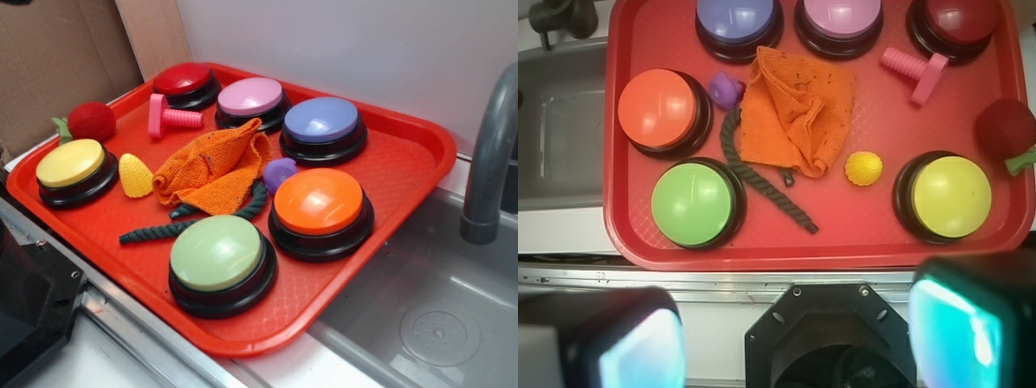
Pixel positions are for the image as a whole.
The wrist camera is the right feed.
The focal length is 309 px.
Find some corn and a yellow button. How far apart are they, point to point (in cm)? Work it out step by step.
Corn: pixel (863, 168), depth ~ 27.4 cm
Yellow button: pixel (949, 197), depth ~ 26.0 cm
Difference in the image plane ~ 7.6 cm
Depth difference = 27.4 - 26.0 = 1.4 cm
Straight-line distance = sqrt(difference in the image plane**2 + depth difference**2) = sqrt(7.6**2 + 1.4**2) = 7.7 cm
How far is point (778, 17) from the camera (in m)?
0.287
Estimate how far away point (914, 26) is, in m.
0.292
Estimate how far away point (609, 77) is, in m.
0.291
